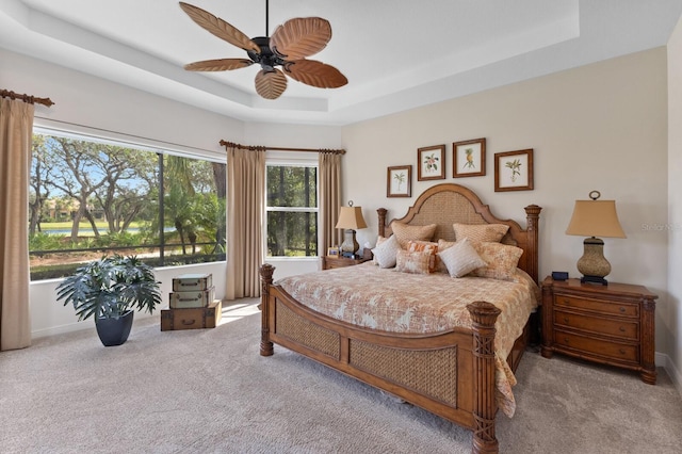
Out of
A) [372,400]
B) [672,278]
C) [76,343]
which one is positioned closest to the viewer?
[372,400]

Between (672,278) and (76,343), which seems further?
(76,343)

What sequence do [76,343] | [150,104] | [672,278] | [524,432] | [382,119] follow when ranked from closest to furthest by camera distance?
[524,432], [672,278], [76,343], [150,104], [382,119]

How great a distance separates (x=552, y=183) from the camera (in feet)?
10.3

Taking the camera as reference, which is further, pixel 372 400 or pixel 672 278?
pixel 672 278

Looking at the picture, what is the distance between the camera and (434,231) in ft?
12.4

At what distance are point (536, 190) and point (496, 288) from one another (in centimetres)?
144

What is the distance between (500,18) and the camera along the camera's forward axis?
258cm

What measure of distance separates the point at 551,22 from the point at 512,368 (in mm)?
2874

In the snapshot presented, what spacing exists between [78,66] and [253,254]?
9.59ft

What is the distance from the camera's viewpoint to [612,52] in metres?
2.74

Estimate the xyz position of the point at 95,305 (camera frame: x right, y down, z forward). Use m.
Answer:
(-2.25, 0.72, 2.80)

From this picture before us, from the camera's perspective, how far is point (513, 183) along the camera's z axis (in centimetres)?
336

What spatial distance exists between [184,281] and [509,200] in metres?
3.72

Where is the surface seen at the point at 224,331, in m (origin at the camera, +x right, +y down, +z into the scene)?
(-1.26, 1.13, 3.29)

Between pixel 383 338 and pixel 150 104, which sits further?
pixel 150 104

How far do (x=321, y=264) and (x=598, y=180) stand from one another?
3.44m

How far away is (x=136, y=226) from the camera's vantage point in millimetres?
4172

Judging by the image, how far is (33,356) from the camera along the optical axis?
105 inches

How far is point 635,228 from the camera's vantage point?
271 centimetres

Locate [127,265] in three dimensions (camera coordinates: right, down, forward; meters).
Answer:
(-2.17, 0.40, 3.10)

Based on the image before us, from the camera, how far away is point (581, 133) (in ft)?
9.75

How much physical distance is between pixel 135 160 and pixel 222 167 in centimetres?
111
